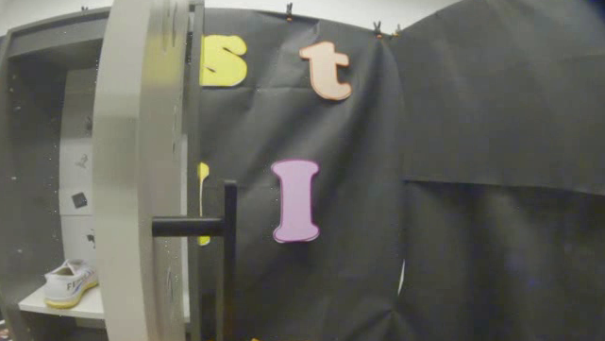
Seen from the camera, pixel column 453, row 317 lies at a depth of 825 mm.
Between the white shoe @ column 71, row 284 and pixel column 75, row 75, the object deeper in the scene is pixel column 75, row 75.
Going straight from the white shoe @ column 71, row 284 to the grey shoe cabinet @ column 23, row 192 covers 258 mm.
